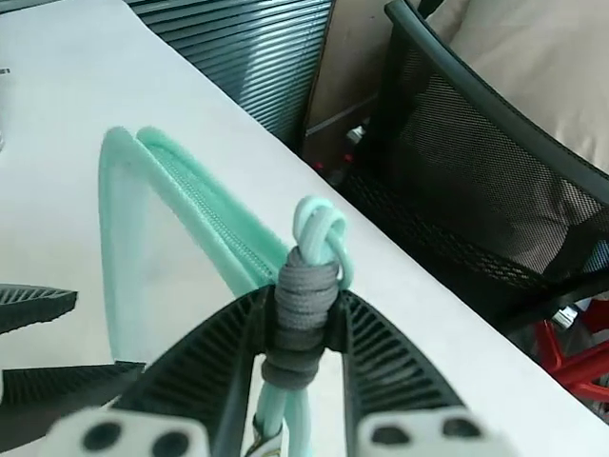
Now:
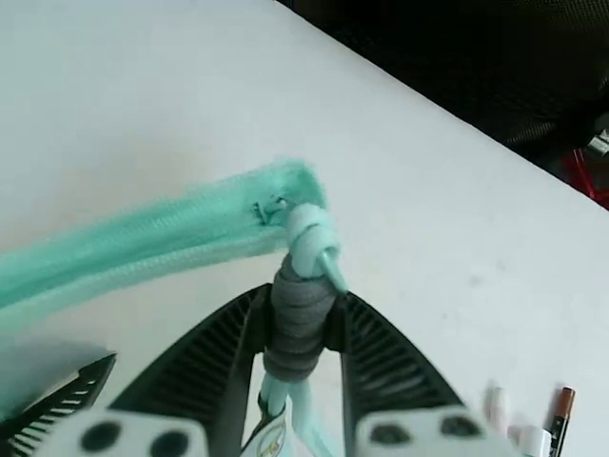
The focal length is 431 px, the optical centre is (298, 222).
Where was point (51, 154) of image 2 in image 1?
[90, 257]
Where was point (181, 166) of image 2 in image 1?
[196, 284]
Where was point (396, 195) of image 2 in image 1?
hidden
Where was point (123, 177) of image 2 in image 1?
[146, 286]
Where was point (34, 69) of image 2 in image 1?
[92, 185]
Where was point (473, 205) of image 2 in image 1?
[439, 358]
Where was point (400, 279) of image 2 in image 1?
hidden
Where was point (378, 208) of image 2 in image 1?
hidden
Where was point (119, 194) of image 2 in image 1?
[140, 301]
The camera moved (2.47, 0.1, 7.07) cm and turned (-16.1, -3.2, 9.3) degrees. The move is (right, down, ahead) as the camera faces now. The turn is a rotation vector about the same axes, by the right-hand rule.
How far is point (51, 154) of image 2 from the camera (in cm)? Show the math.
In image 1: (90, 257)
Lens distortion: small
Without the rotation = (90, 257) rotated by (16.1, 3.2, -9.3) degrees = (116, 167)
Shift in x = 116 − 51 = 65 px
Pixels from centre = 116 − 298 = -182 px
Depth = (focal length × move right − pixels from centre × move ahead) ÷ shift = (431 × 2.47 − (-182) × 7.07) ÷ 65 = (1064.57 − (-1286.74)) ÷ 65 = 2351.31 ÷ 65 = 36.2 cm
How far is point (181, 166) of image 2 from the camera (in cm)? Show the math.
In image 1: (196, 284)
Lens distortion: small
Without the rotation = (196, 284) rotated by (16.1, 3.2, -9.3) degrees = (223, 176)
Shift in x = 223 − 181 = 42 px
Pixels from centre = 223 − 298 = -75 px
Depth = (focal length × move right − pixels from centre × move ahead) ÷ shift = (431 × 2.47 − (-75) × 7.07) ÷ 42 = (1064.57 − (-530.25)) ÷ 42 = 1594.82 ÷ 42 = 38.0 cm
